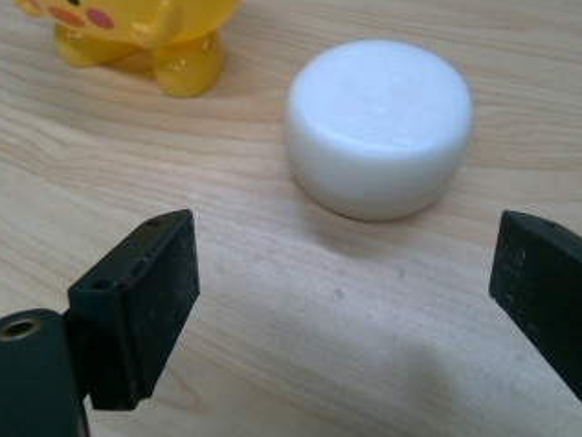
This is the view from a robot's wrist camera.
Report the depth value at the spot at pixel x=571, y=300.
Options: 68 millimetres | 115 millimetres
68 millimetres
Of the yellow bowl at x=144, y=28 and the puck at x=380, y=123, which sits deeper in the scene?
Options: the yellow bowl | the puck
the yellow bowl
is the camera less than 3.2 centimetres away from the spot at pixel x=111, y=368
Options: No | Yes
No
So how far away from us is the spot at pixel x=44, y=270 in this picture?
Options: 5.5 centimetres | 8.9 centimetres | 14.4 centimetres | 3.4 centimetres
14.4 centimetres
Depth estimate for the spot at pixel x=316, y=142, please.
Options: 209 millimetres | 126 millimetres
126 millimetres
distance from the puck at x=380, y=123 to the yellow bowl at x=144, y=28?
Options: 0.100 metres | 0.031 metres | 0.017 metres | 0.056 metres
0.100 metres
